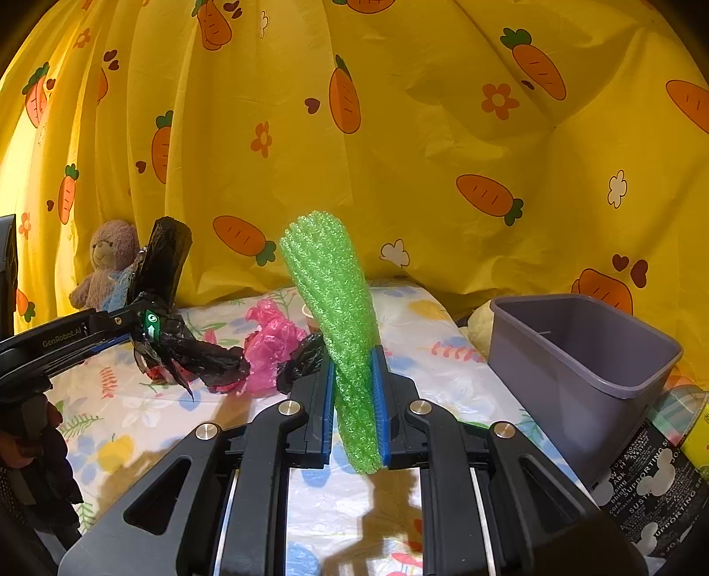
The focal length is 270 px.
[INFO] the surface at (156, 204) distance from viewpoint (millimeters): 510
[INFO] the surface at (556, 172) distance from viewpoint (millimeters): 432
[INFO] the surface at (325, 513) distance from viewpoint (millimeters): 160
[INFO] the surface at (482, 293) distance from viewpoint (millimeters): 572
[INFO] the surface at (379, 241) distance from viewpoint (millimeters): 499
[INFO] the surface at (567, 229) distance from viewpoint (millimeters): 440
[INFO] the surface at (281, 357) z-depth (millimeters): 309
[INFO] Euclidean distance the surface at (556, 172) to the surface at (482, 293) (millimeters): 335
